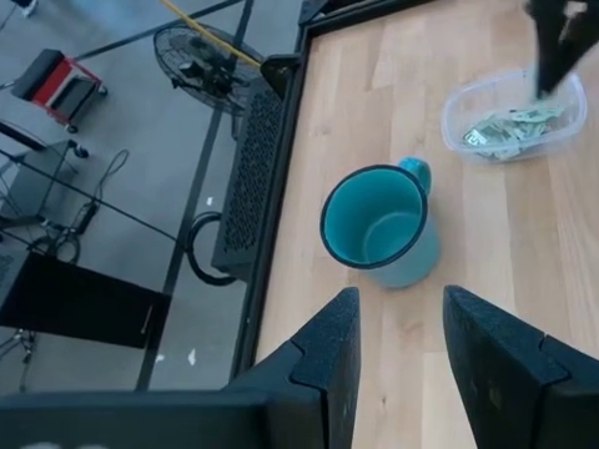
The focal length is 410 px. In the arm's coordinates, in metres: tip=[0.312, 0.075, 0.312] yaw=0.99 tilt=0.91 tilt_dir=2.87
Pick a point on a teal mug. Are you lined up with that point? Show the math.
Teal mug: at (378, 232)
Where the gripper would land if lowered straight down: (500, 405)
Error right in the image ~ -0.109 m
Error up in the image ~ 0.193 m
Image right, in the arm's axes = (cos(yaw), sin(yaw)) = (cos(0.99), sin(0.99)) = (0.549, 0.836)
Image up, in the arm's axes = (-sin(yaw), cos(yaw)) = (-0.836, 0.549)
Move = error right * image right + error up * image up = -0.109 * (0.549, 0.836) + 0.193 * (-0.836, 0.549) = (-0.221, 0.015) m
New position = tip + move = (0.312, 0.075) + (-0.221, 0.015) = (0.091, 0.090) m
Distance to move = sqrt((-0.221)**2 + 0.015**2) = 0.222 m
Lined up (within 0.02 m)? 0.222 >= 0.02, so no
